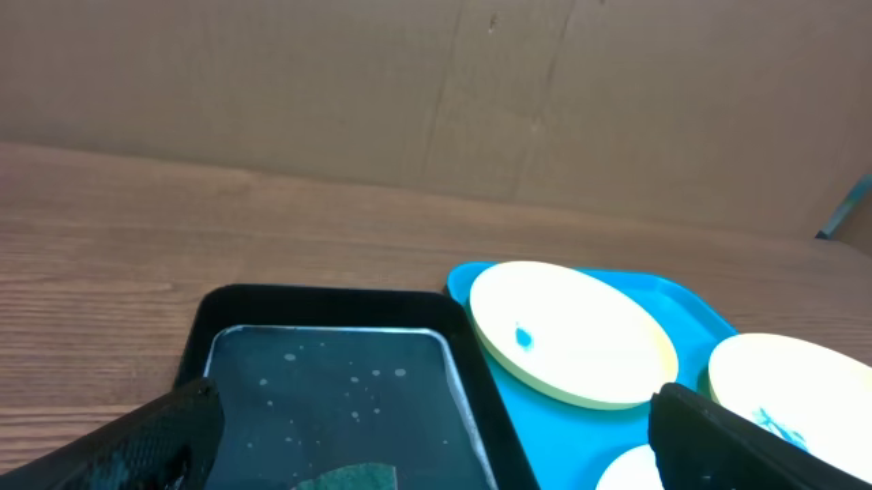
Query: How far left or right of the fingertips is the pale plate near (567, 332), in inches? Round it.
Result: 5 right
Query: How far left or right of the fingertips is the tray near (574, 437), in inches? Round it.
Result: 4 right
Query: how far in front of the tool tip is the pale plate near (567, 332), along the approach
Answer in inches. Round it. Leave out the unit.
Result: 10
